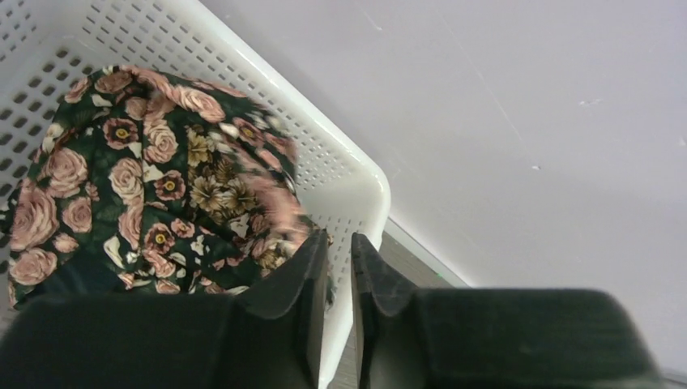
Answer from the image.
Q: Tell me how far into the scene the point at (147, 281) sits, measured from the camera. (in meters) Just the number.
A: 0.262
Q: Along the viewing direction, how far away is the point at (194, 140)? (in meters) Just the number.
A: 0.285
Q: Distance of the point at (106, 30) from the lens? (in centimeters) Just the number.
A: 26.7
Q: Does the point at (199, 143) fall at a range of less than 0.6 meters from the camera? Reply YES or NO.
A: YES
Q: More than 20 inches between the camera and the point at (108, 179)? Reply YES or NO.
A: NO
